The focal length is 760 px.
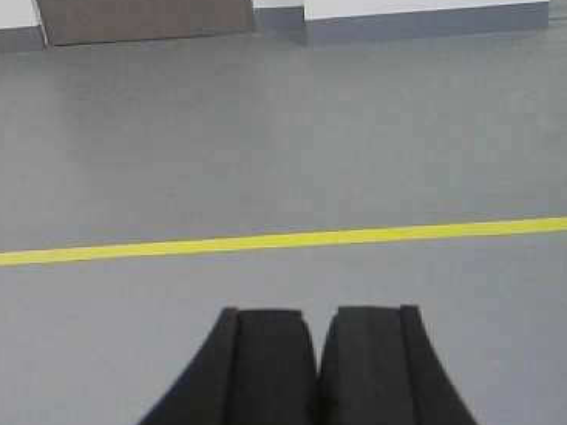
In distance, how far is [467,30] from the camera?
2.850 m

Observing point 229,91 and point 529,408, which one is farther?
point 229,91

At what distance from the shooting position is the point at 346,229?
177.4 cm

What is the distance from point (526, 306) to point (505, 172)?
1.807 ft

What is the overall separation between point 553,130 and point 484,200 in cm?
43.7

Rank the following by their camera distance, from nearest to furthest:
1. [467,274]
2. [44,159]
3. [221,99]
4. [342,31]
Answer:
[467,274]
[44,159]
[221,99]
[342,31]

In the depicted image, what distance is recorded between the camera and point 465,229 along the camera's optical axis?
1.717 meters

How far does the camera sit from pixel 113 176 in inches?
84.44

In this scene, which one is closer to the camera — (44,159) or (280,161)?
(280,161)

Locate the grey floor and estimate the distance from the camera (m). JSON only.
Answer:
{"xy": [78, 136], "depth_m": 2.411}

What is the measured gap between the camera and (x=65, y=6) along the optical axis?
3.174 meters

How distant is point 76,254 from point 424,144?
0.963 meters

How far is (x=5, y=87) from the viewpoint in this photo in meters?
2.879

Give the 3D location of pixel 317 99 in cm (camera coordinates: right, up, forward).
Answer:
(11.1, 36.8, 246.2)

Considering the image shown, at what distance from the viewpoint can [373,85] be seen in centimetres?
251.7

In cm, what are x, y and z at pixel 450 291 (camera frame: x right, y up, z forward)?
(33.6, -15.9, 153.2)

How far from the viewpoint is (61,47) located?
3258 millimetres

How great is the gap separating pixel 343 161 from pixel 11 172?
37.98 inches
